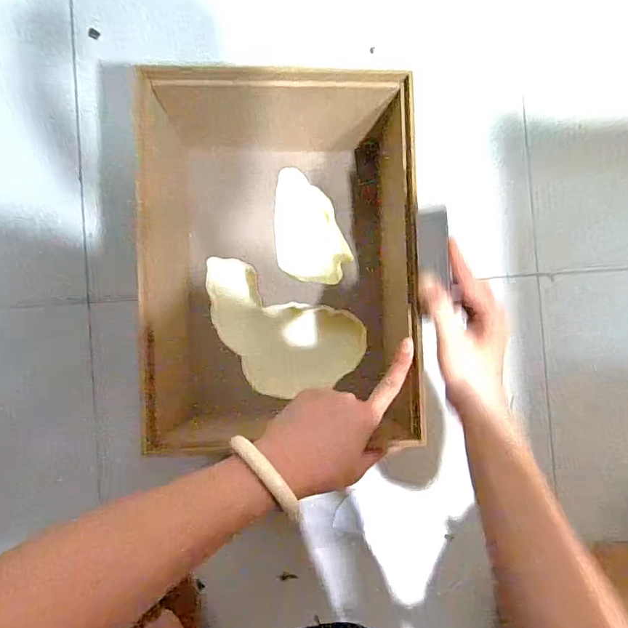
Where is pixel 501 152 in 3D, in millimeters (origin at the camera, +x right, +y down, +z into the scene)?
(251, -215, 602)

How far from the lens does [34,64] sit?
1.914ft

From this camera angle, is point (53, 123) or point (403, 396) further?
point (53, 123)

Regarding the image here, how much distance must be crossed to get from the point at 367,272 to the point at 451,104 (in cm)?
29.6

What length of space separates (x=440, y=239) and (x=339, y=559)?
0.43m

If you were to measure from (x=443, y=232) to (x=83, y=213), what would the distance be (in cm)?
45.7

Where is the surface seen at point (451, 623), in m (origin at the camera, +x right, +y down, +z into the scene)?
(0.175, 0.392, 0.541)

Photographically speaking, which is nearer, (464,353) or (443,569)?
(464,353)

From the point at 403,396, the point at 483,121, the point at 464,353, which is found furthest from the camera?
the point at 483,121

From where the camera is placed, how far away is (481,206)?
0.60 metres

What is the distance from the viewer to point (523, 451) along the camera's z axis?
1.111ft

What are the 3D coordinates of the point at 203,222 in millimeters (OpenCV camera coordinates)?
(-125, -103, 519)

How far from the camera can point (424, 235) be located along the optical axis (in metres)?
0.38

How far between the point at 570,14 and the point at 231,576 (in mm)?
939

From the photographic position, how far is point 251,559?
0.56m

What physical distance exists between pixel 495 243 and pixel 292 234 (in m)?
0.27

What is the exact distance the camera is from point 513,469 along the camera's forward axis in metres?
0.34

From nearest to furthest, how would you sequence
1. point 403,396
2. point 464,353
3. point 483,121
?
point 464,353 → point 403,396 → point 483,121

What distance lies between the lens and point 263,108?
0.52 meters

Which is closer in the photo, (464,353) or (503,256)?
(464,353)

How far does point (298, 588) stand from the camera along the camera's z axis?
1.835 ft

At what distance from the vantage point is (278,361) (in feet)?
1.81

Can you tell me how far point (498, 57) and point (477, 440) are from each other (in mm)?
646
